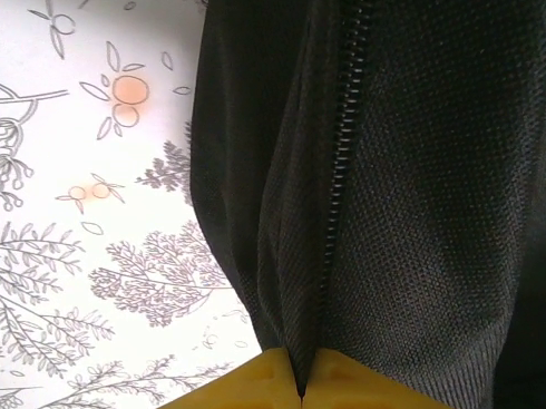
please estimate depth for the zipper located at <342, 158> Answer: 7.7 cm.
I'm trying to tell which is farther from the camera, the spot at pixel <510, 20> or the spot at pixel <1, 79>. Answer: The spot at pixel <1, 79>.
Does the spot at pixel <186, 328> fall at a range of less than 49 cm from the camera? Reply YES or NO. Answer: YES.
How much more remote from the camera is the spot at pixel <129, 52> than the spot at pixel <373, 197>? Answer: 8.4 cm.
Does the spot at pixel <345, 401> lie beyond 20 cm of the camera? Reply YES or NO. Answer: NO.
